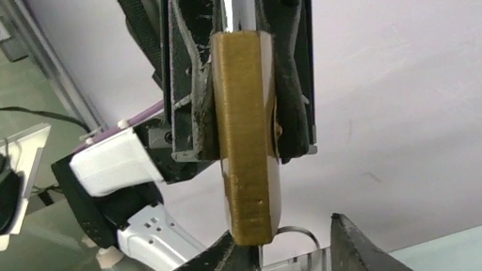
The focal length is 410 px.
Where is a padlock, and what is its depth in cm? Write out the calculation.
Pixel: (249, 137)
Endpoints: (240, 32), (254, 244)
Size in pixels = sqrt((254 - 240)**2 + (244 - 32)**2) = 212 px
True size ~ 4.9 cm
Distance = focal length * true size / size in pixels = 410 * 4.9 / 212 = 9.5 cm
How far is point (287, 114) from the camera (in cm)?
11.2
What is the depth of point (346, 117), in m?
0.678
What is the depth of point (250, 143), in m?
0.092
